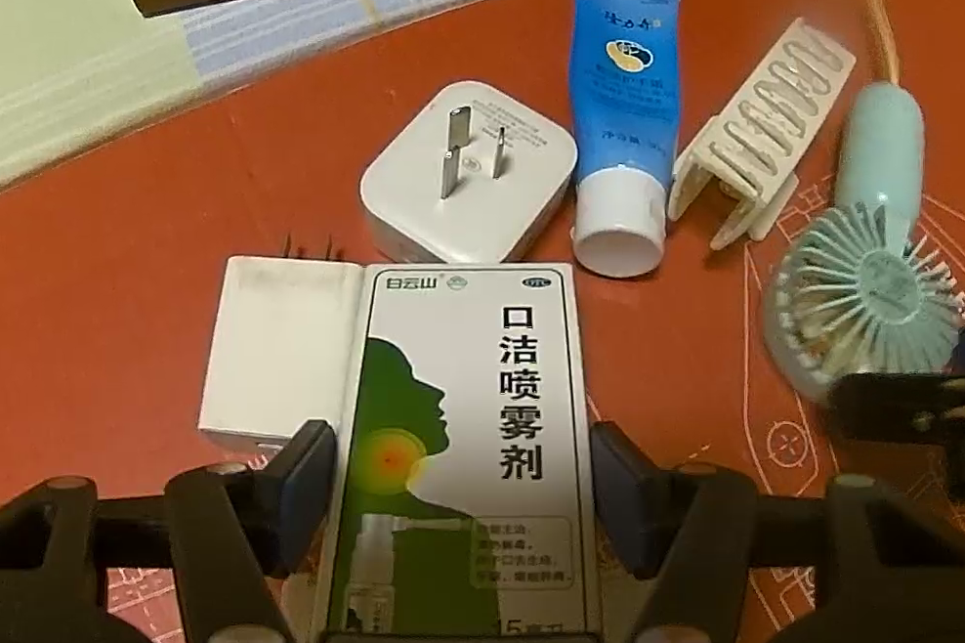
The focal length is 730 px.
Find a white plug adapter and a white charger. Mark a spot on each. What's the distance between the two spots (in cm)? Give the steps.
White plug adapter: pixel (468, 172), depth ~ 20.9 cm
White charger: pixel (277, 363), depth ~ 18.3 cm
Gap in the image plane ~ 7.2 cm
Depth gap = 20.9 - 18.3 = 2.6 cm
Straight-line distance = sqrt(gap in the image plane**2 + depth gap**2) = sqrt(7.2**2 + 2.6**2) = 7.7 cm
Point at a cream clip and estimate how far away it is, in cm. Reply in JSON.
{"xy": [764, 127], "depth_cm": 20.5}
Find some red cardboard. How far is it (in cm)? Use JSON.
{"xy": [42, 246], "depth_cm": 21.9}
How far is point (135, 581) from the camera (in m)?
0.173
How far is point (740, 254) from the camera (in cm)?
23.2
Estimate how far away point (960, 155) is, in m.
0.259
